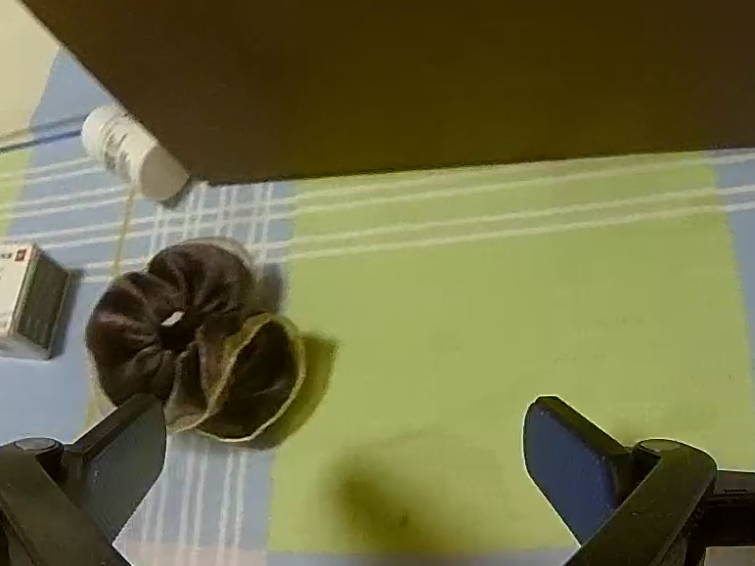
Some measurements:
<question>Assuming grippers parked at each side edge of the image and the closer one picks things up, will the right gripper pick up the brown velvet scrunchie?</question>
<answer>No</answer>
<question>If the robot shifts sideways to the camera's right, does it go away from or toward the brown velvet scrunchie?</question>
<answer>Away from</answer>
